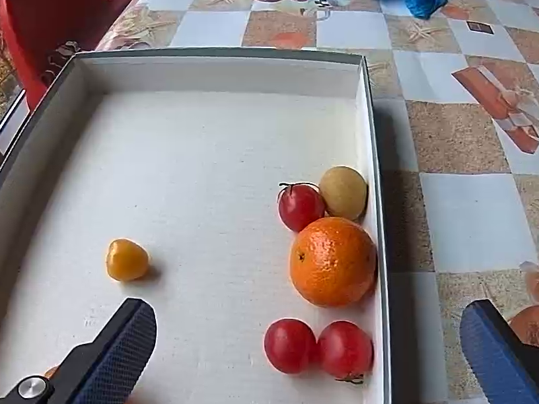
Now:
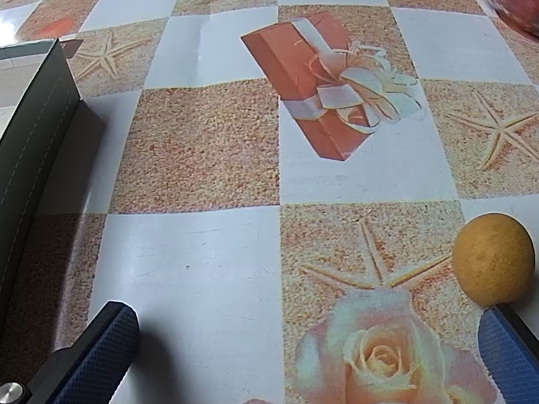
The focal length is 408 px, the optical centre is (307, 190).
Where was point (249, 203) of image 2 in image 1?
[497, 171]
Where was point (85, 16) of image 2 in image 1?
[314, 35]
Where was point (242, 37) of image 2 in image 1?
[452, 74]
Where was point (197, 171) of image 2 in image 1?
[462, 153]
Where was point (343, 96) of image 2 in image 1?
[522, 119]
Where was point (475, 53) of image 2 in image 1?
out of view
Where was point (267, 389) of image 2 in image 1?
[530, 257]
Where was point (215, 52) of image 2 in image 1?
[439, 81]
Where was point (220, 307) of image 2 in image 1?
[499, 220]
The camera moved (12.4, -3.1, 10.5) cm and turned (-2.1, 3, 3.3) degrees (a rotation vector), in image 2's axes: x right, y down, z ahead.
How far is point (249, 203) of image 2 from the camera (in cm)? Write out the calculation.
Match in image 1: (497, 171)
Lens distortion: too large to triangulate
Depth by eye ≈ 13.5 cm
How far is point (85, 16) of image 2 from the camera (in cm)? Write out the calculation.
Match in image 1: (314, 35)
Lens distortion: too large to triangulate
Depth by eye ≈ 21.6 cm
